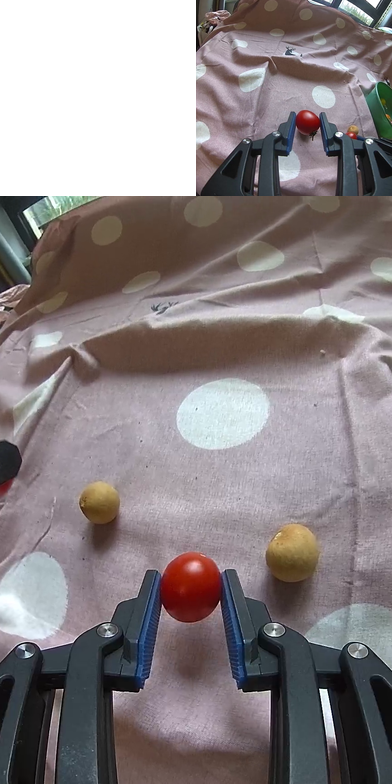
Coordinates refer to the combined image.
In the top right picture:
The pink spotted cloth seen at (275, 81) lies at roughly 23.9cm from the camera.
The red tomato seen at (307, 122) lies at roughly 10.6cm from the camera.
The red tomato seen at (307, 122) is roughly 3.0cm across.
